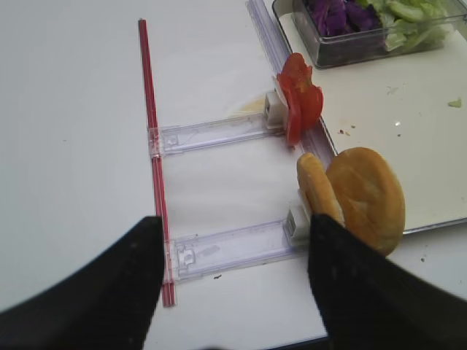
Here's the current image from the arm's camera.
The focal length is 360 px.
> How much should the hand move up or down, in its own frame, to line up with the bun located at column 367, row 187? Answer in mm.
52 millimetres down
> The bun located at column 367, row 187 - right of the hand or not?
yes
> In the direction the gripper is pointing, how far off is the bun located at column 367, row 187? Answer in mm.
146 millimetres
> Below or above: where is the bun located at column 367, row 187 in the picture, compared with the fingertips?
above
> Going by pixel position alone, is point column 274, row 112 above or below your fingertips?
above
